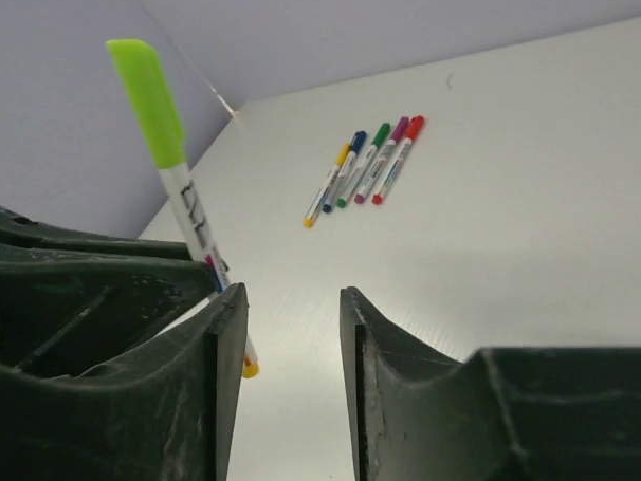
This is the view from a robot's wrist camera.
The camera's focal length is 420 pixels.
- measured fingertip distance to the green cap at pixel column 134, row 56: 9.4 cm.
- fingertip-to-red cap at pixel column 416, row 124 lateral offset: 13.4 cm to the right.
